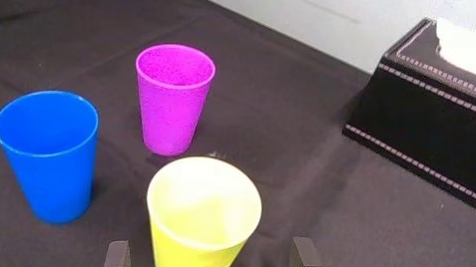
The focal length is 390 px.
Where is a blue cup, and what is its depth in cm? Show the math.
Location: (45, 131)
Edges: (31, 93), (87, 207)
Size in pixels = √((87 - 31)² + (207 - 93)²) = 127 px
True size ≈ 9.0 cm
Depth = focal length · true size / size in pixels = 390 · 9.0 / 127 = 27.6 cm
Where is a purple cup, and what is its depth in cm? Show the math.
Location: (176, 73)
Edges: (147, 147), (182, 46)
Size in pixels = √((182 - 147)² + (147 - 46)²) = 107 px
True size ≈ 9.3 cm
Depth = focal length · true size / size in pixels = 390 · 9.3 / 107 = 33.9 cm
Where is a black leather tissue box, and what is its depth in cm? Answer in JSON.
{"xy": [426, 113], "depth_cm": 34.2}
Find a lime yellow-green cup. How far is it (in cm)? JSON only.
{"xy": [205, 203], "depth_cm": 25.5}
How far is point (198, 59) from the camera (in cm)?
33.8
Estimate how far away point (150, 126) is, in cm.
33.2
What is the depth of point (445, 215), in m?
0.344
